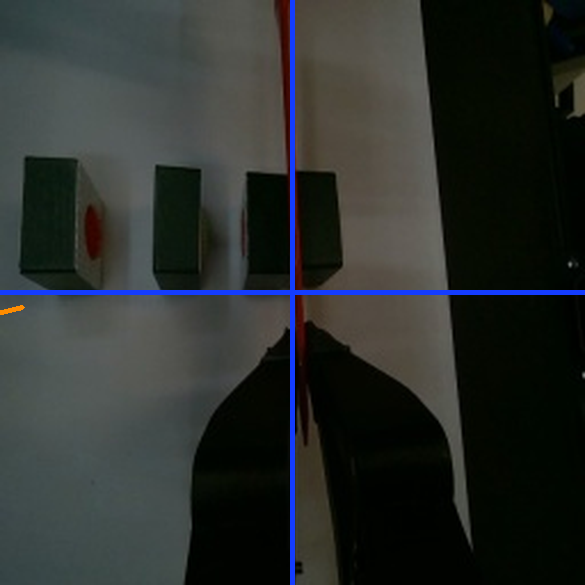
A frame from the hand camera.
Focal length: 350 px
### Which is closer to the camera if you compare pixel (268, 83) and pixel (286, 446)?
pixel (286, 446)

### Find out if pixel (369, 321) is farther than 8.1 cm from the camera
yes

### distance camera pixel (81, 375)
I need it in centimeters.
14.9 cm

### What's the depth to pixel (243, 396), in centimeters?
9.1 cm

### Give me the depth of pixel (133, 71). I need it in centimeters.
17.0 cm

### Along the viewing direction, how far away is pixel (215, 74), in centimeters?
17.8 cm

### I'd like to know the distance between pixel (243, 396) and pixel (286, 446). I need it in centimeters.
2.2 cm

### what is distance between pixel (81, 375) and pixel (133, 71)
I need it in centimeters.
11.0 cm

